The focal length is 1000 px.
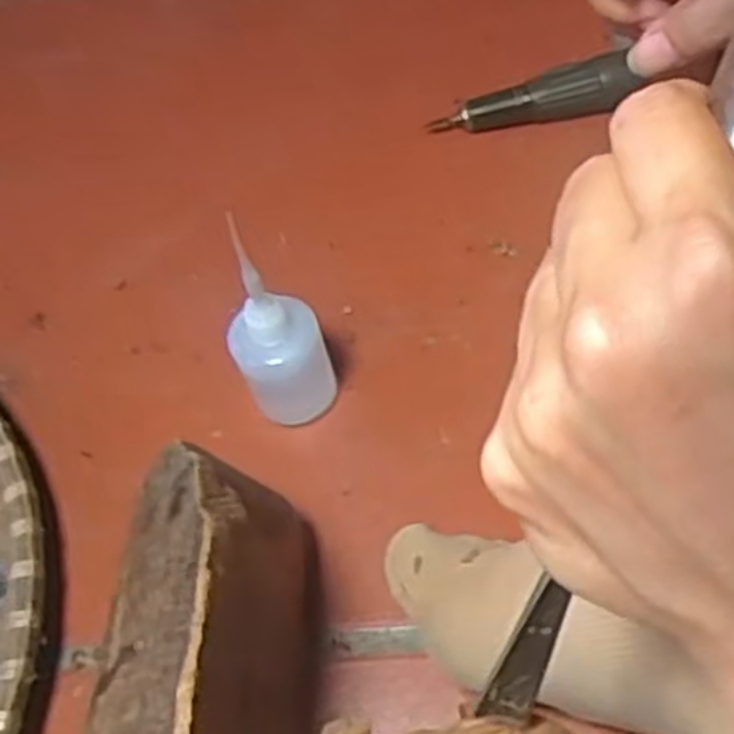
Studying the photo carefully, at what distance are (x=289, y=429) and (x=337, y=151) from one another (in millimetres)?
171

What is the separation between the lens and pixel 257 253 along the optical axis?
1.642ft

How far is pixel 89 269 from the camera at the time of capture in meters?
0.52

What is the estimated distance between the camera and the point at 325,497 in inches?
16.74

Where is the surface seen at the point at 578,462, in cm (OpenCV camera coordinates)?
(3.6, 1.6, 16.8)

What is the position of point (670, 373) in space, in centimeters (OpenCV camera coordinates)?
(4.7, 0.1, 15.3)

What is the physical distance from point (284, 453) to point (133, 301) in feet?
0.39

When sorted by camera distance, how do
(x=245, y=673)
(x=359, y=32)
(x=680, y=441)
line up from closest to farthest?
(x=680, y=441)
(x=245, y=673)
(x=359, y=32)

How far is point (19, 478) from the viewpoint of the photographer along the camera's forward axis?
1.371ft

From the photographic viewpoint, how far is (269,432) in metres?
0.45

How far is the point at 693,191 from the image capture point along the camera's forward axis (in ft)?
0.52

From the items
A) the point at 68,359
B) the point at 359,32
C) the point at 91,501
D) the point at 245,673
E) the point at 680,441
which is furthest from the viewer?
the point at 359,32

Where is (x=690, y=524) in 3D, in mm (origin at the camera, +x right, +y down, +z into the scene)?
(54, 26, 165)

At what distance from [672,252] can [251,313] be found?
0.863 feet

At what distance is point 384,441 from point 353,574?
0.06 metres

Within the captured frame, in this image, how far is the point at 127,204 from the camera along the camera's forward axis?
54.3cm

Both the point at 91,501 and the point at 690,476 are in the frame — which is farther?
the point at 91,501

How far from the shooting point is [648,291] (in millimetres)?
153

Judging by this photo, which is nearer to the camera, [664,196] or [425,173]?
[664,196]

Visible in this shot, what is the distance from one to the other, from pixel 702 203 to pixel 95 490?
343 millimetres

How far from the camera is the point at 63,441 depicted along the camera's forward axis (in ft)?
1.51

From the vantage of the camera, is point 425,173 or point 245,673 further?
point 425,173

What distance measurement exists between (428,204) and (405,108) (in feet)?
0.23
